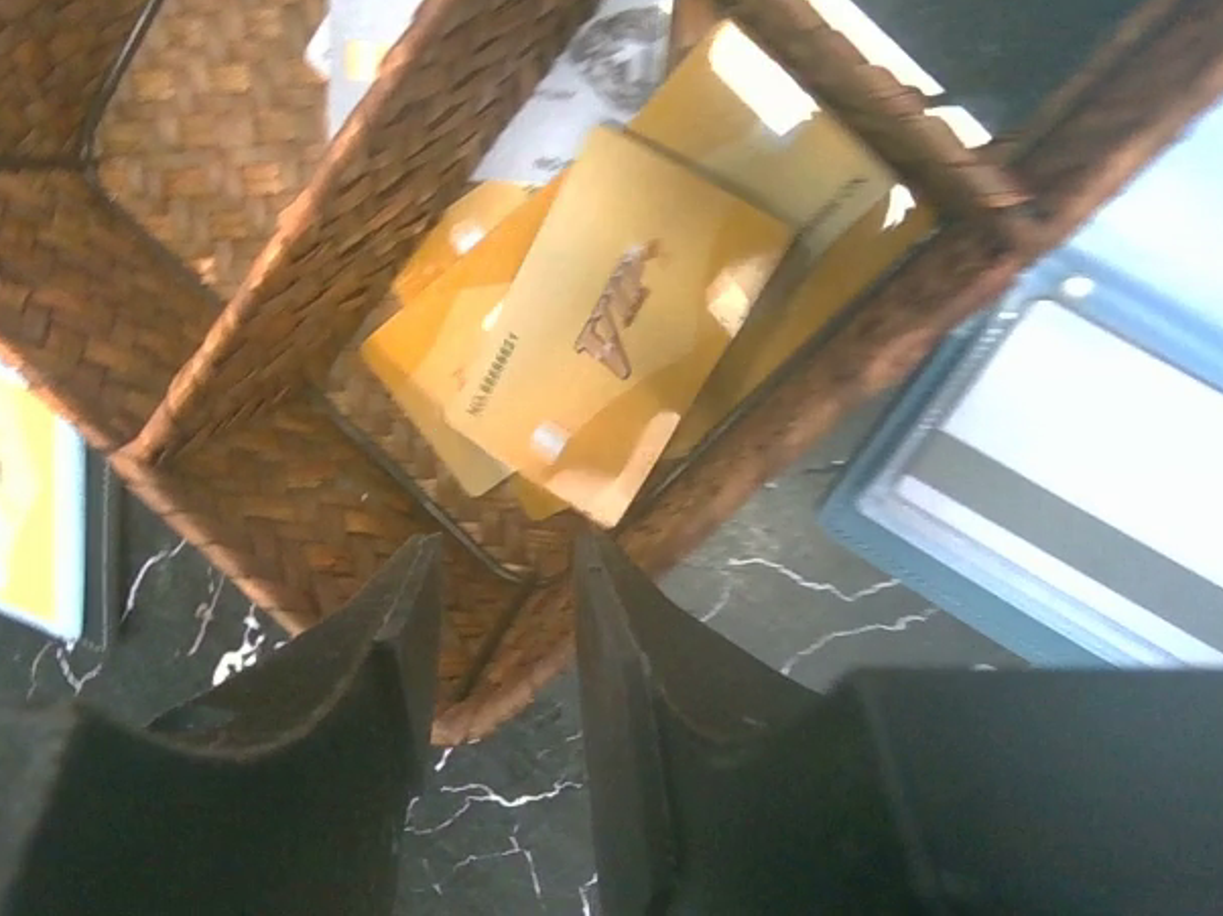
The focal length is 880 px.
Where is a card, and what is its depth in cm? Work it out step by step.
Pixel: (659, 250)
Endpoints: (525, 476), (696, 174)
Apparent span = √((696 − 525)² + (476 − 174)²) = 347 px
Actual span ≈ 9.0 cm
Distance from the camera = focal length × actual span / apparent span = 880 × 9.0 / 347 = 22.8 cm
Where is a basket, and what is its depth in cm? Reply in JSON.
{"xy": [84, 163], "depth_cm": 25.2}
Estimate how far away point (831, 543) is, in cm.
23.1
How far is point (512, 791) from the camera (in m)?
0.285
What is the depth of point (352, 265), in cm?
20.2
